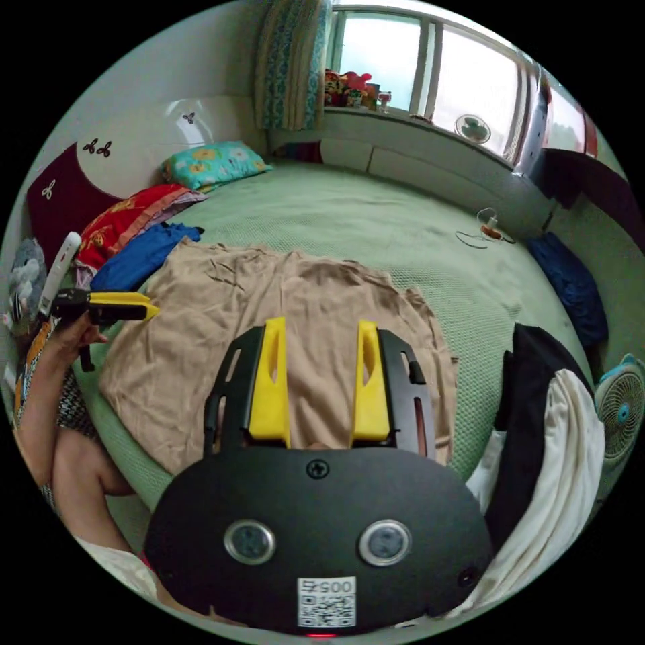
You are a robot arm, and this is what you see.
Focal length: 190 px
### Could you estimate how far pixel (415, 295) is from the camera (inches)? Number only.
10.7

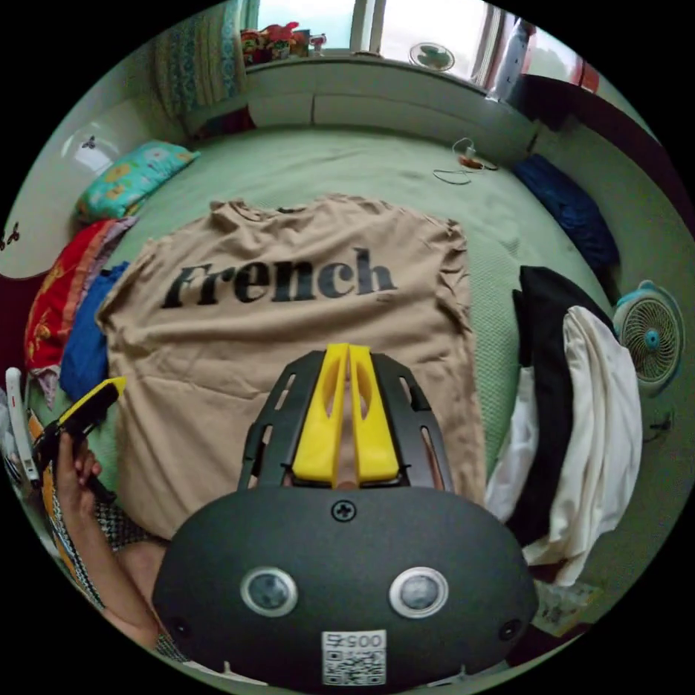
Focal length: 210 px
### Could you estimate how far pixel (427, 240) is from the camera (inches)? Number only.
12.0

